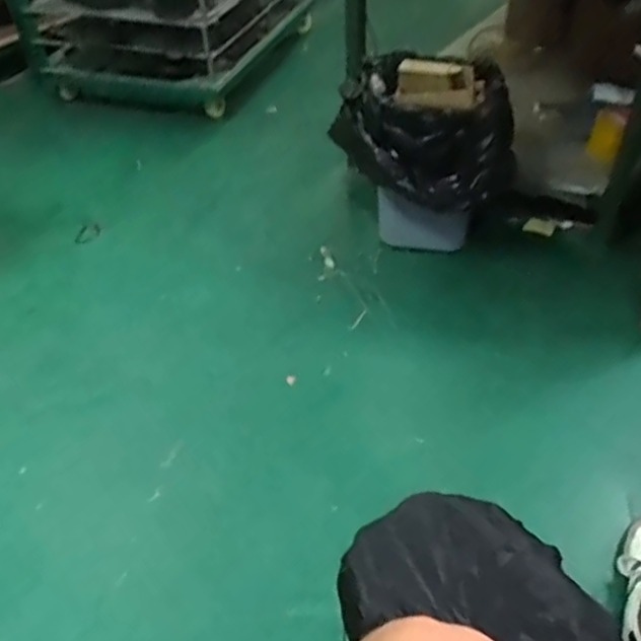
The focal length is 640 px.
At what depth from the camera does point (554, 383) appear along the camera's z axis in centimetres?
130.5

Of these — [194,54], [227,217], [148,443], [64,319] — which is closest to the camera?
[148,443]

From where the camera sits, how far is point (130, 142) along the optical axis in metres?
2.30

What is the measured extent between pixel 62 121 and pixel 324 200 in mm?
1042

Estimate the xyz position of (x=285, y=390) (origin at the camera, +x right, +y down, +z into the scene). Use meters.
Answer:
(-0.072, 0.145, 1.324)

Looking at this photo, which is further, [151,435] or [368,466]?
[151,435]

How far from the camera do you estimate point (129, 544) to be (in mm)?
1049

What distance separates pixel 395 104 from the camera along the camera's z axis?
1.37 m

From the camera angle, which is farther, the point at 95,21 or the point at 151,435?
the point at 95,21

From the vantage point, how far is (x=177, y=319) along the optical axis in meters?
1.45

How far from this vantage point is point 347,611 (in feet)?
2.51

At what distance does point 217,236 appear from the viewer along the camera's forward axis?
161.1cm

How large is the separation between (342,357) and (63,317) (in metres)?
0.63

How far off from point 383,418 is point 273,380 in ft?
1.00

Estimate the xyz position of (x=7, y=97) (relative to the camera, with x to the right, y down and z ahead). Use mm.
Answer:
(-1061, -755, 2184)

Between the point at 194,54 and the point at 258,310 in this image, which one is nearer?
the point at 258,310

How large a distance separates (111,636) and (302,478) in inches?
14.60

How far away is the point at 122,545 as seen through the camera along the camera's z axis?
104.9cm

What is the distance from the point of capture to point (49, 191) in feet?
7.67

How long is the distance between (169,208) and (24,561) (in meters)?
0.98

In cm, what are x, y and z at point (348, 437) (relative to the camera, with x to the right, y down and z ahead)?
(4.8, 20.2, 111.3)

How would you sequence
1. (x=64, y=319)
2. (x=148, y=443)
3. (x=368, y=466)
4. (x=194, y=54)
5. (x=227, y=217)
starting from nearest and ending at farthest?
(x=368, y=466)
(x=148, y=443)
(x=64, y=319)
(x=227, y=217)
(x=194, y=54)

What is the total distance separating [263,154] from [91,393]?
1.05 metres
